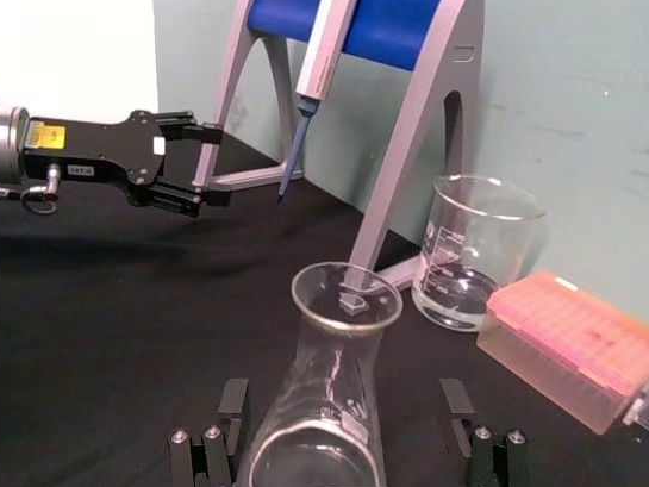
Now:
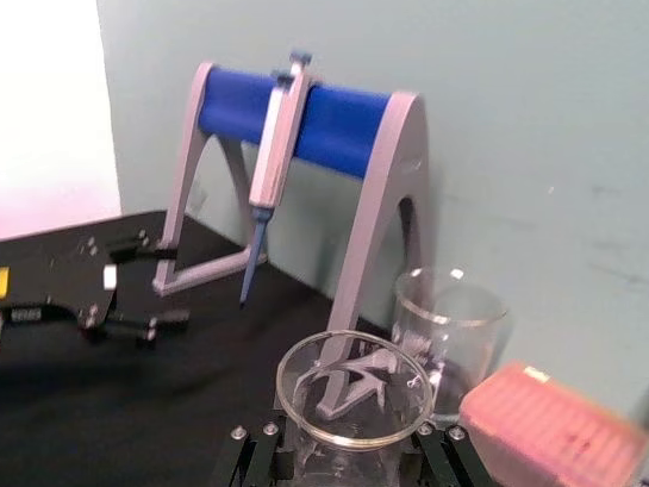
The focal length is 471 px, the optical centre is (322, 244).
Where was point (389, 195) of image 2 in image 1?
[438, 86]
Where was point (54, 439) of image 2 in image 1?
[99, 299]
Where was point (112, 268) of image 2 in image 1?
[161, 139]
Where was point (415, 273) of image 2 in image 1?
[454, 177]
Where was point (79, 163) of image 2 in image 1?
[121, 77]
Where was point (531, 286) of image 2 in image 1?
[571, 196]
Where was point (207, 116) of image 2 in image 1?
[257, 13]
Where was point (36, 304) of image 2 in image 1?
[90, 159]
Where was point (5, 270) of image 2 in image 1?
[62, 128]
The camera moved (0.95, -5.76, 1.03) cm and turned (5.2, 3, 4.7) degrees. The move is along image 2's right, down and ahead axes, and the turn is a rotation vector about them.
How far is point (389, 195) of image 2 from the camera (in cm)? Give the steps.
Match in image 1: (438, 86)
Lens distortion: small
Without the rotation = (438, 86) rotated by (-5.2, -3, -4.7) degrees = (398, 126)
Shift in y = 126 - 195 = -69 px
Pixels from centre = 126 - 244 = -118 px
Depth = (focal length * move down - pixels from centre * move ahead) / shift = (471 * (-5.76) - (-118) * 1.03) / (-69) = (-2712.96 - (-121.54)) / (-69) = -2591.42 / (-69) = 37.6 cm
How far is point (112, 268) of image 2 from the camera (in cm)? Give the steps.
Match in image 1: (161, 139)
Lens distortion: small
Without the rotation = (161, 139) rotated by (-5.2, -3, -4.7) degrees = (129, 196)
Shift in y = 196 - 268 = -72 px
Pixels from centre = 196 - 244 = -48 px
Depth = (focal length * move down - pixels from centre * move ahead) / shift = (471 * (-5.76) - (-48) * 1.03) / (-72) = (-2712.96 - (-49.44)) / (-72) = -2663.52 / (-72) = 37.0 cm
